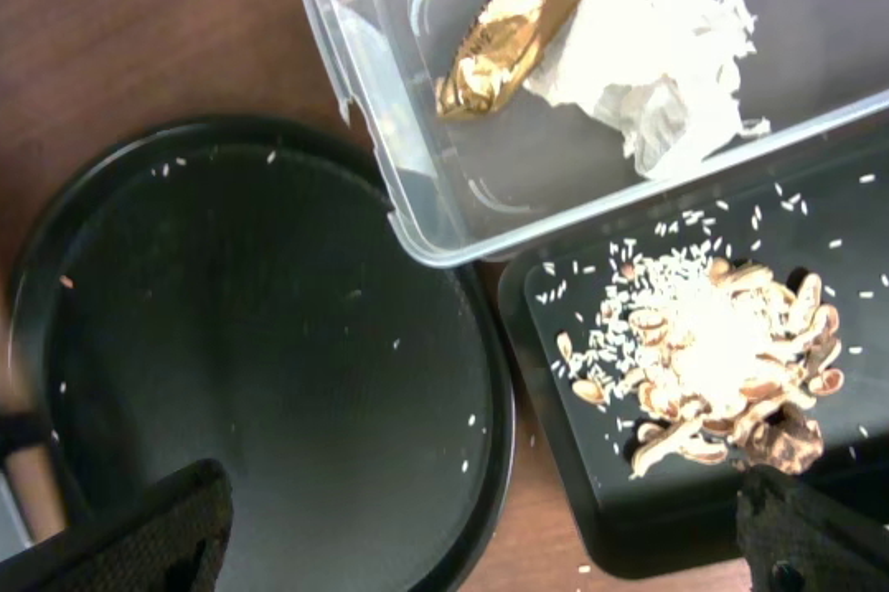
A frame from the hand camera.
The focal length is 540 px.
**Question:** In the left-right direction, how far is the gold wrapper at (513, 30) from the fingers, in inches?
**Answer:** 0.6 right

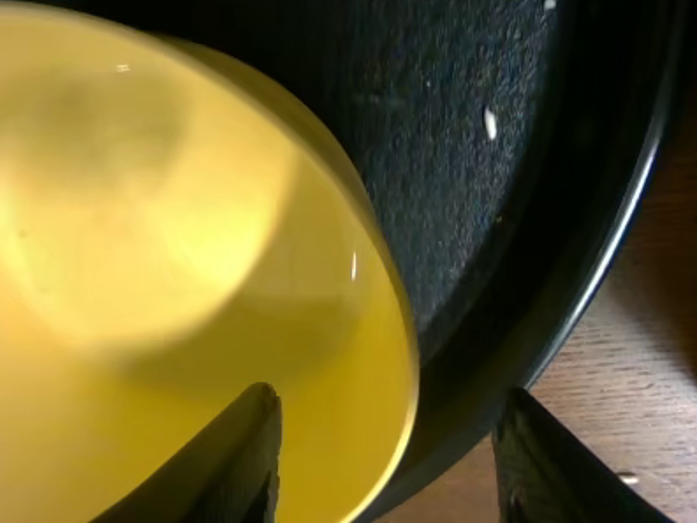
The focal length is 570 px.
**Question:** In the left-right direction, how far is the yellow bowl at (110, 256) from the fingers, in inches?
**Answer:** 2.7 left

